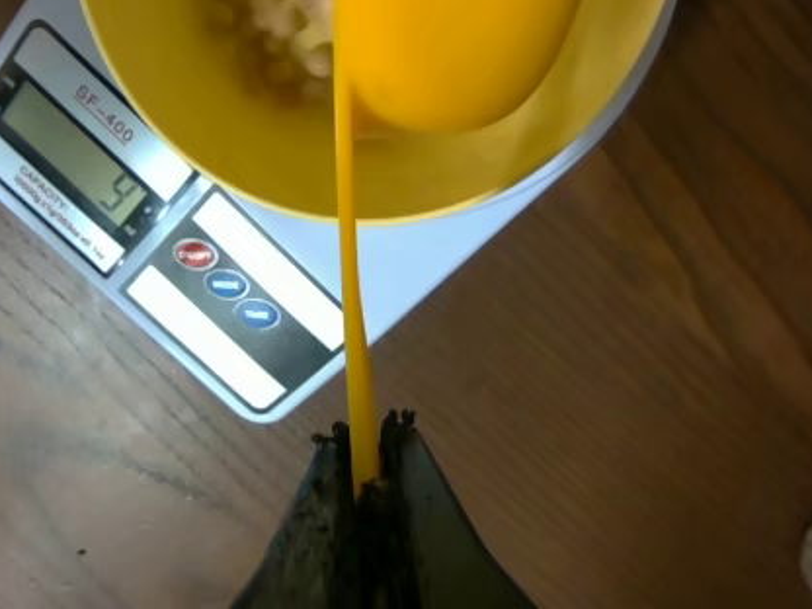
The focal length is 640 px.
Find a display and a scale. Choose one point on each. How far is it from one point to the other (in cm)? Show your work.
Display: at (34, 118), depth: about 20.2 cm
Scale: at (215, 268), depth: about 21.1 cm
Gap across the image: about 7.4 cm
Depth gap = 21.1 - 20.2 = 0.9 cm
Distance = sqrt(gap across the image^2 + depth gap^2) = sqrt(7.4^2 + 0.9^2) = 7.5 cm
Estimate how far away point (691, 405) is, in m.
0.232
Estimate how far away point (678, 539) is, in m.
0.248
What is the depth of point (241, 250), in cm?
20.7
